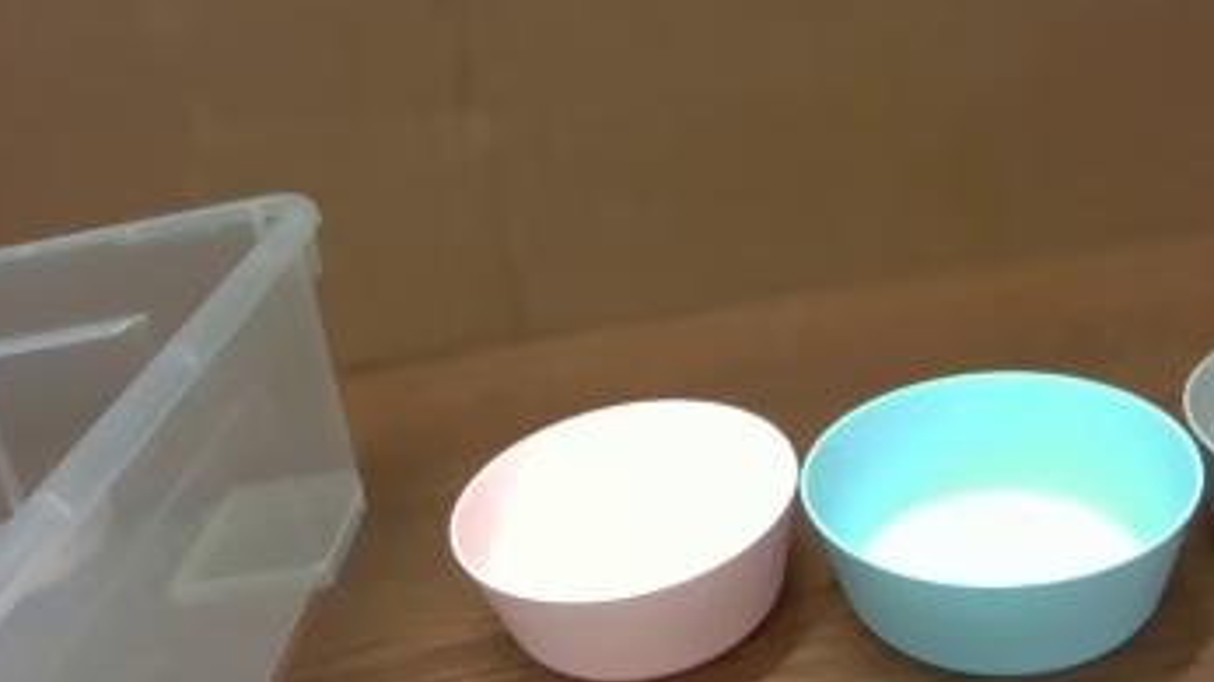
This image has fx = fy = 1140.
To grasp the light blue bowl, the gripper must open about 11.2 cm.
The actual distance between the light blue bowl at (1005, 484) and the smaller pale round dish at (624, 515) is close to 14.1 cm.
